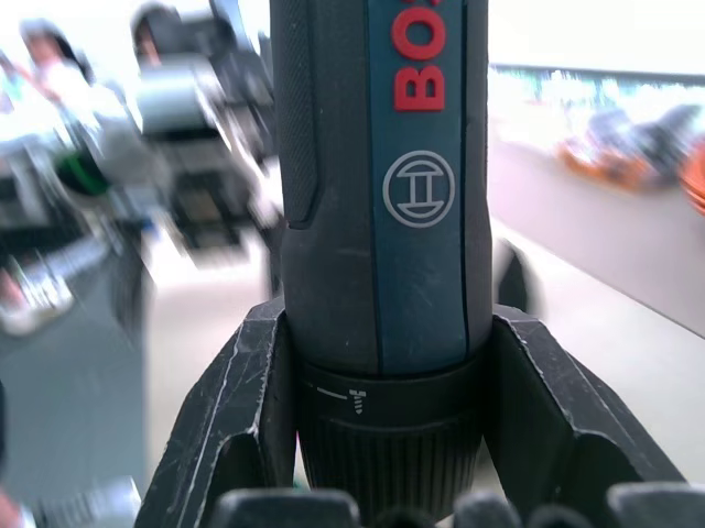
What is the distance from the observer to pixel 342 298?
6.8cm

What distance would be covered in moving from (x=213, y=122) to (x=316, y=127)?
0.468ft

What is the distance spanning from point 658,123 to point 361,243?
2.039 ft

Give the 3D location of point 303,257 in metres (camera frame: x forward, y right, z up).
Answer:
(0.070, -0.008, 0.000)

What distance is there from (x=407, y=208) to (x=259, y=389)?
0.034 metres

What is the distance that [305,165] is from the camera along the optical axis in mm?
66

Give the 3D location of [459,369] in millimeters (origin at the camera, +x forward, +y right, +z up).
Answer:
(71, 18, -18)

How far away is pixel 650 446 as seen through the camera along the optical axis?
5.6 cm

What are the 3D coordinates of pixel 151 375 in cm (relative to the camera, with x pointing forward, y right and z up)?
(35.3, -16.5, -9.5)

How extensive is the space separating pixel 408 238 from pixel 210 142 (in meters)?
0.157

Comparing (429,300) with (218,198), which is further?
(218,198)

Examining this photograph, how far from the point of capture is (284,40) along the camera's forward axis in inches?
2.52

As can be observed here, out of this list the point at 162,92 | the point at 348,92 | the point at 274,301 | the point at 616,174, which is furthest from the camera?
the point at 616,174

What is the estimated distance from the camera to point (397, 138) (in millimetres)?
62

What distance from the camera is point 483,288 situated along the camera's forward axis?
7.1cm

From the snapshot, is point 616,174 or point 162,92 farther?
point 616,174

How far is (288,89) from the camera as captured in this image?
0.214ft

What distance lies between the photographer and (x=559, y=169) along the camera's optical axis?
0.582 metres

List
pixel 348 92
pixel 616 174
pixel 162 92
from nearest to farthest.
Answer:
1. pixel 348 92
2. pixel 162 92
3. pixel 616 174

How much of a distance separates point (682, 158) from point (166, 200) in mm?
584

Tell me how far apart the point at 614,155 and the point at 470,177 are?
1.814 ft

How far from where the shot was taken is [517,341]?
0.230ft

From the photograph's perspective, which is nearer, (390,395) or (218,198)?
(390,395)
